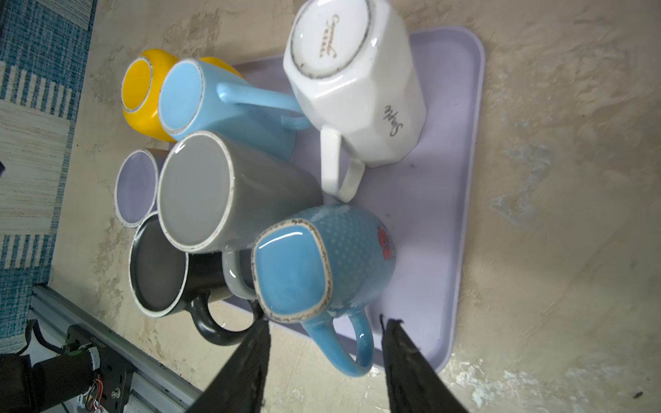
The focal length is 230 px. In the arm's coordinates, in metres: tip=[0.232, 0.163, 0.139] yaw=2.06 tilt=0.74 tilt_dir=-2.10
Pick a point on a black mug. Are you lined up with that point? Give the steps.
Black mug: pixel (157, 264)
Going straight down, the gripper lands at: (359, 306)
Offset right in the picture ≈ -0.163 m
Offset up in the picture ≈ 0.019 m
Picture right, in the arm's axes = (cos(yaw), sin(yaw)) = (cos(2.06), sin(2.06)) = (-0.470, 0.883)
Picture up, in the arm's axes = (-sin(yaw), cos(yaw)) = (-0.883, -0.470)
Move = offset right * picture right + offset up * picture up = -0.163 * (-0.470, 0.883) + 0.019 * (-0.883, -0.470) = (0.060, -0.153) m
New position = tip + move = (0.232, 0.163) + (0.060, -0.153) = (0.292, 0.010) m
Distance to move = sqrt(0.060^2 + (-0.153)^2) = 0.164 m
Lined up (within 0.02 m)? 0.164 >= 0.02, so no
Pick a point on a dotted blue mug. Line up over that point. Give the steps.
Dotted blue mug: pixel (322, 257)
Going straight down, the gripper lands at: (359, 306)
Offset right in the picture ≈ -0.009 m
Offset up in the picture ≈ 0.028 m
Picture right, in the arm's axes = (cos(yaw), sin(yaw)) = (cos(2.06), sin(2.06)) = (-0.470, 0.883)
Picture up, in the arm's axes = (-sin(yaw), cos(yaw)) = (-0.883, -0.470)
Move = offset right * picture right + offset up * picture up = -0.009 * (-0.470, 0.883) + 0.028 * (-0.883, -0.470) = (-0.020, -0.021) m
New position = tip + move = (0.232, 0.163) + (-0.020, -0.021) = (0.212, 0.142) m
Distance to move = sqrt((-0.020)^2 + (-0.021)^2) = 0.029 m
Already lined up (within 0.02 m)? 0.029 >= 0.02, so no
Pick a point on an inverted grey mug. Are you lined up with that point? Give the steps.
Inverted grey mug: pixel (200, 189)
Going straight down, the gripper lands at: (359, 306)
Offset right in the picture ≈ -0.094 m
Offset up in the picture ≈ 0.067 m
Picture right, in the arm's axes = (cos(yaw), sin(yaw)) = (cos(2.06), sin(2.06)) = (-0.470, 0.883)
Picture up, in the arm's axes = (-sin(yaw), cos(yaw)) = (-0.883, -0.470)
Move = offset right * picture right + offset up * picture up = -0.094 * (-0.470, 0.883) + 0.067 * (-0.883, -0.470) = (-0.015, -0.114) m
New position = tip + move = (0.232, 0.163) + (-0.015, -0.114) = (0.217, 0.049) m
Distance to move = sqrt((-0.015)^2 + (-0.114)^2) = 0.115 m
Lined up (within 0.02 m)? 0.115 >= 0.02, so no
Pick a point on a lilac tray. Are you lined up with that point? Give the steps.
Lilac tray: pixel (429, 179)
Going straight down, the gripper lands at: (359, 306)
Offset right in the picture ≈ 0.041 m
Offset up in the picture ≈ 0.082 m
Picture right, in the arm's axes = (cos(yaw), sin(yaw)) = (cos(2.06), sin(2.06)) = (-0.470, 0.883)
Picture up, in the arm's axes = (-sin(yaw), cos(yaw)) = (-0.883, -0.470)
Move = offset right * picture right + offset up * picture up = 0.041 * (-0.470, 0.883) + 0.082 * (-0.883, -0.470) = (-0.092, -0.002) m
New position = tip + move = (0.232, 0.163) + (-0.092, -0.002) = (0.140, 0.161) m
Distance to move = sqrt((-0.092)^2 + (-0.002)^2) = 0.092 m
Lined up (within 0.02 m)? 0.092 >= 0.02, so no
